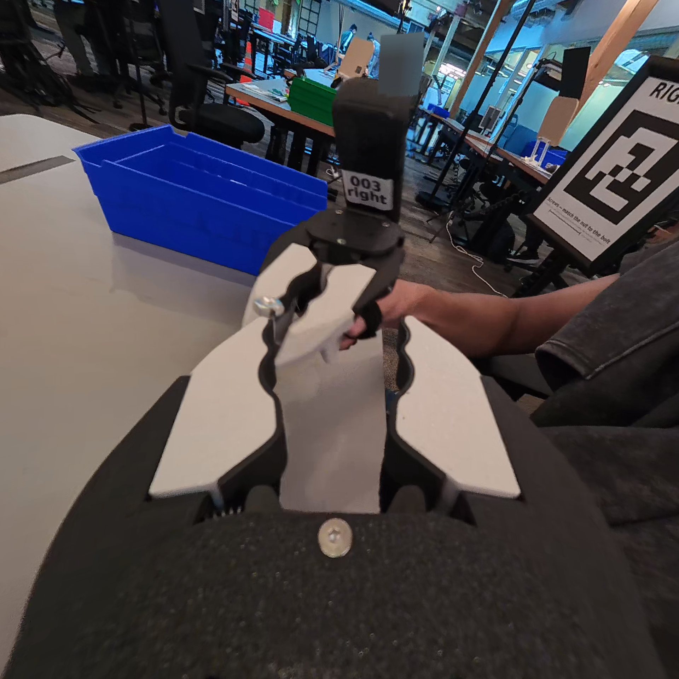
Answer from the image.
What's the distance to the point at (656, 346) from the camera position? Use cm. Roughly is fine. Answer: approximately 28 centimetres
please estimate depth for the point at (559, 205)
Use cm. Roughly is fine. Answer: approximately 64 centimetres
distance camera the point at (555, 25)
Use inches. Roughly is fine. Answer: approximately 181 inches
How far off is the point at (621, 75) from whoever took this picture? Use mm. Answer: approximately 3917 millimetres
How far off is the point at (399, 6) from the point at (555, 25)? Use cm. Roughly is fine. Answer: approximately 505 centimetres
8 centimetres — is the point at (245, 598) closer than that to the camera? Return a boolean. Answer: true
